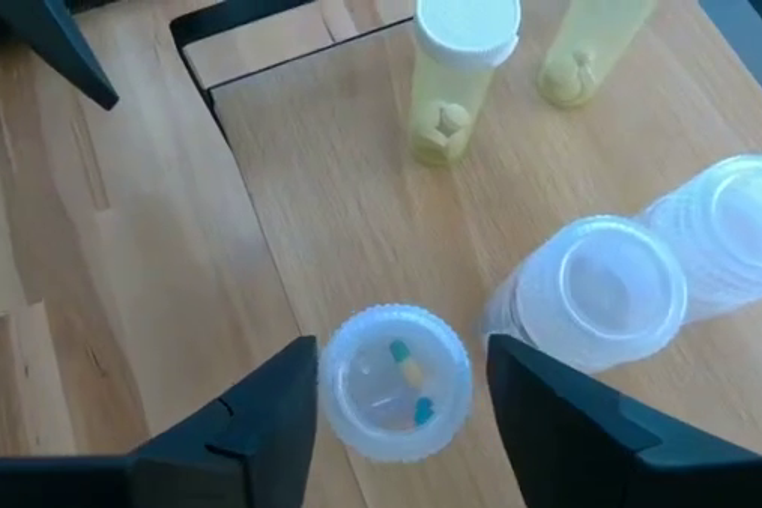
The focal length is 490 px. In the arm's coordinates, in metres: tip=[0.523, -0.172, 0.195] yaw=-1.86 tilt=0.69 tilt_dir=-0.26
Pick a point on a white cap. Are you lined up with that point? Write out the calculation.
White cap: pixel (466, 29)
Going straight down, the gripper lands at: (412, 353)
Offset right in the picture ~ 0.015 m
Offset up in the picture ~ 0.080 m
Picture right, in the arm's axes = (cos(yaw), sin(yaw)) = (cos(-1.86), sin(-1.86)) = (-0.285, -0.958)
Picture up, in the arm's axes = (-sin(yaw), cos(yaw)) = (0.958, -0.285)
Move = offset right * picture right + offset up * picture up = 0.015 * (-0.285, -0.958) + 0.080 * (0.958, -0.285) = (0.072, -0.037) m
Goal = tip + move = (0.523, -0.172) + (0.072, -0.037) = (0.595, -0.209) m
Length of the move = sqrt(0.072**2 + (-0.037)**2) = 0.081 m
Lined up (within 0.02 m)? 0.081 >= 0.02, so no
